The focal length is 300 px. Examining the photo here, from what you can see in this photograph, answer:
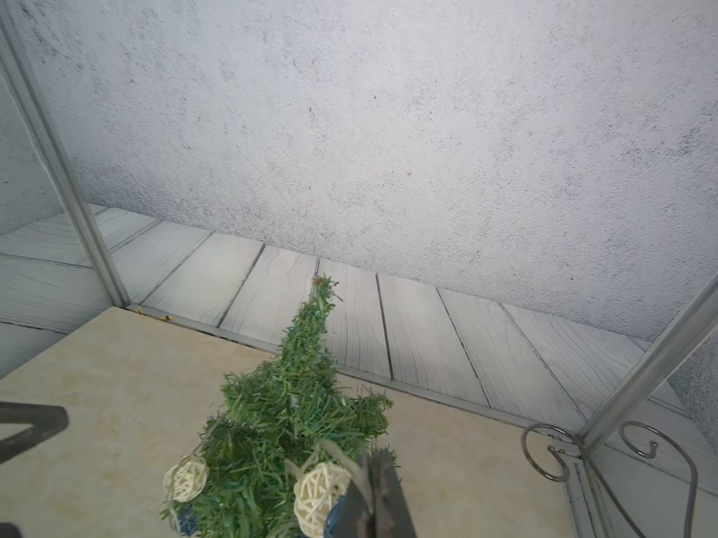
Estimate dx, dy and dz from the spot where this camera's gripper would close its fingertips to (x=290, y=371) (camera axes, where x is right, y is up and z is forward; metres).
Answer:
(-0.059, -0.019, 0.142)

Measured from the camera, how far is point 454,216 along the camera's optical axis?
511 millimetres

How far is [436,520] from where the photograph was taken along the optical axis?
18.47 inches

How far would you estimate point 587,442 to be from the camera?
0.581 metres

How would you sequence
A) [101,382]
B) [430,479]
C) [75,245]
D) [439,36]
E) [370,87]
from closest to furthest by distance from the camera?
[439,36], [370,87], [430,479], [101,382], [75,245]

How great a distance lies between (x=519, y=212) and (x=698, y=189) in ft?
0.694

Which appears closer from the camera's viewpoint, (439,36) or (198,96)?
(439,36)

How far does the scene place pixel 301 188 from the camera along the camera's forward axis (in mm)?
573

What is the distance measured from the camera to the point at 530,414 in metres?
0.607

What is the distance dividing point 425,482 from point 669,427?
0.431m

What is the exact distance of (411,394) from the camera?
0.660m

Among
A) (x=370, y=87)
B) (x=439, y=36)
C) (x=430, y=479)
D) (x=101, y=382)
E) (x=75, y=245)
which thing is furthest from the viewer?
(x=75, y=245)

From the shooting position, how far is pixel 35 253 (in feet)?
2.129

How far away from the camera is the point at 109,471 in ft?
1.624

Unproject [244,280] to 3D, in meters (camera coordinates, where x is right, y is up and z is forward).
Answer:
(-0.254, -0.026, 0.692)

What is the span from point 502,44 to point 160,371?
0.808m

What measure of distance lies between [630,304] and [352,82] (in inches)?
21.55

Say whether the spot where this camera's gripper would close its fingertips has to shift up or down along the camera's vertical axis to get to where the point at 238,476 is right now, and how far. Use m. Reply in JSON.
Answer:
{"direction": "down", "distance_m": 0.097}

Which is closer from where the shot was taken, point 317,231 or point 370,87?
point 370,87

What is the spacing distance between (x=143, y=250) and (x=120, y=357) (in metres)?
0.224

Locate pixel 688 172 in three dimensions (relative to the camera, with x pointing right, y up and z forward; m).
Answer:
(0.427, 0.117, 0.373)

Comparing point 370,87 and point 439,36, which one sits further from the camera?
point 370,87

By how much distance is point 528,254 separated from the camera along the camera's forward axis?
493 mm

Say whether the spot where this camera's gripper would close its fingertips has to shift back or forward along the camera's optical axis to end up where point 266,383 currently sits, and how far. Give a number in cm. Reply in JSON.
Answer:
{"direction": "forward", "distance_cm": 17.6}

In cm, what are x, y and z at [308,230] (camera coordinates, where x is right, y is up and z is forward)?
(-9.9, 7.0, 61.6)

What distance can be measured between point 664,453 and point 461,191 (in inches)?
21.32

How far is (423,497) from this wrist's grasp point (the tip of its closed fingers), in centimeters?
52.2
